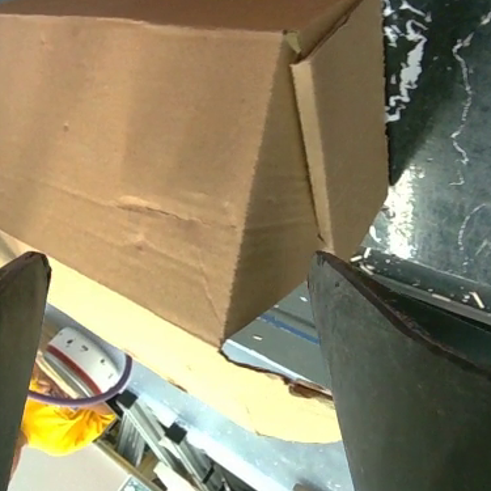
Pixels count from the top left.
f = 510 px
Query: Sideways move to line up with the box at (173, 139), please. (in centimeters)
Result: Left: 0.2 cm
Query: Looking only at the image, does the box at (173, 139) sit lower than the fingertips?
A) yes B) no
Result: B) no
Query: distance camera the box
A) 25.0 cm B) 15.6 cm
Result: B) 15.6 cm
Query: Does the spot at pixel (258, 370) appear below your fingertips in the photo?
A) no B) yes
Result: B) yes
